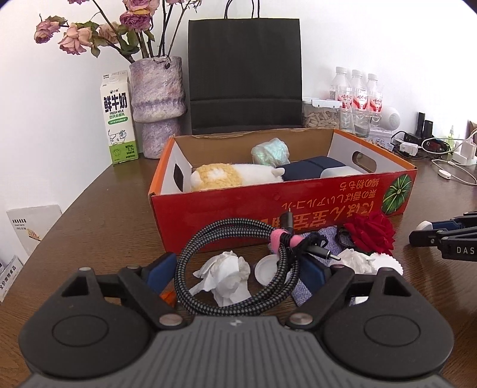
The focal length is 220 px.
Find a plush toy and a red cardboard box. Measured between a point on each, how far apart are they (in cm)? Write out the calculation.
Plush toy: at (216, 175), depth ≈ 25.1 cm
Red cardboard box: at (322, 202), depth ≈ 21.4 cm
Offset across the image ≈ 11.4 cm
Depth offset = 25.1 − 21.4 = 3.7 cm
Distance = √(offset across the image² + depth offset²) = √(11.4² + 3.7²) = 12.0 cm
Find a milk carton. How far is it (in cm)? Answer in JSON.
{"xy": [115, 90], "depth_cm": 42.8}
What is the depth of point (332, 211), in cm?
22.3
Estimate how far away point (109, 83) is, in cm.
41.9
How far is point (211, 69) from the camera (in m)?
0.426
